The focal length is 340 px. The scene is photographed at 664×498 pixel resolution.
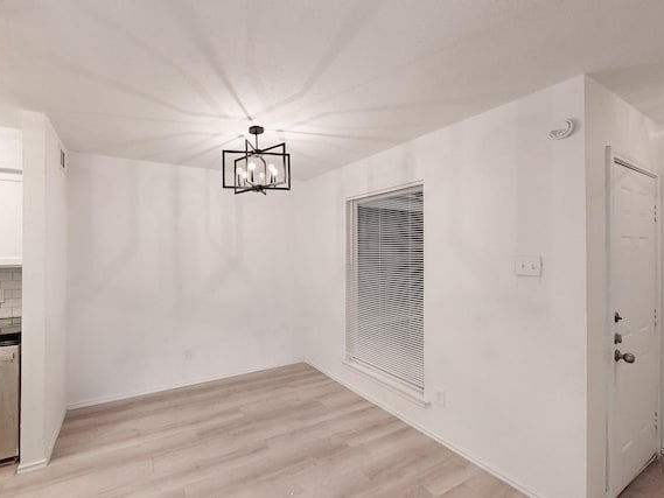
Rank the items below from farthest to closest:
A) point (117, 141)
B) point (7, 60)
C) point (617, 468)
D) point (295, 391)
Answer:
1. point (295, 391)
2. point (117, 141)
3. point (617, 468)
4. point (7, 60)

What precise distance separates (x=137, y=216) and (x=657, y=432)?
4988 mm

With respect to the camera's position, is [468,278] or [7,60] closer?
[7,60]

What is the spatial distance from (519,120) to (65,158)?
3884 millimetres

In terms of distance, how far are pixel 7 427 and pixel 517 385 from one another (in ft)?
11.8

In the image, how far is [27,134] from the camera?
7.69ft

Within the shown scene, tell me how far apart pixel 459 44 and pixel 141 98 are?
6.30ft

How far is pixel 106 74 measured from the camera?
73.2 inches

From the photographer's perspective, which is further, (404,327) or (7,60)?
(404,327)

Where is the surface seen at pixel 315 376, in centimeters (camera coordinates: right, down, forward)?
(-21, 158, 419)

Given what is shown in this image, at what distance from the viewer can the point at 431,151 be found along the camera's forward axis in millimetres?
2873

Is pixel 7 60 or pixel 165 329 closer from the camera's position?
pixel 7 60

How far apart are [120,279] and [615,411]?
431cm

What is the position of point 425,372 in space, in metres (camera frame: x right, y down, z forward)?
(0.80, 1.07, 2.94)

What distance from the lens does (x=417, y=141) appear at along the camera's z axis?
3.00 meters

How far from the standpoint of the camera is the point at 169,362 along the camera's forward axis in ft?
12.5

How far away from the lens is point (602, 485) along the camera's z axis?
6.73 feet

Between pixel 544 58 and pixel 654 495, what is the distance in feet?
9.07

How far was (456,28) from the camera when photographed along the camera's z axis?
4.99ft

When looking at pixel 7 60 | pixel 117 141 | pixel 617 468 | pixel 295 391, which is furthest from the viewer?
pixel 295 391

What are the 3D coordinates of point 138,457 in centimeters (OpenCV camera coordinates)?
(-147, 158, 252)

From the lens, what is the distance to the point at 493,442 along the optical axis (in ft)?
7.89

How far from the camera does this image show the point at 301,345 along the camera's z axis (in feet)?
15.4
